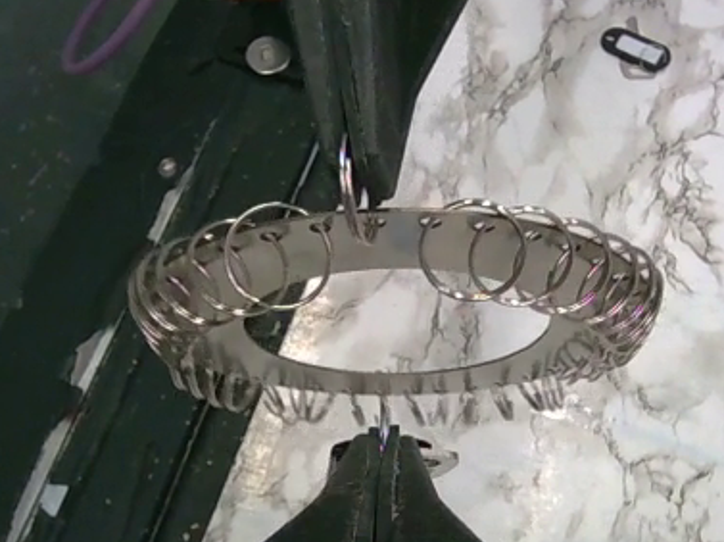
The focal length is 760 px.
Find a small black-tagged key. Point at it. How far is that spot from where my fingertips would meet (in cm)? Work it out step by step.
Where the fingertips would meet: at (387, 455), depth ≈ 14.9 cm
Small black-tagged key: at (628, 45), depth ≈ 50.7 cm
Ahead = object depth - fingertip depth = 50.7 - 14.9 = 35.8 cm
Right of the fingertips ≈ 14.9 cm
Down from the fingertips ≈ -23.0 cm
Straight-line distance = sqrt(ahead^2 + right^2 + down^2) = sqrt(35.8^2 + 14.9^2 + (-23.0)^2) = 45.1 cm
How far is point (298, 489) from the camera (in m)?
0.400
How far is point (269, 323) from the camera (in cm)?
43.3
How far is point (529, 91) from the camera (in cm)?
49.5
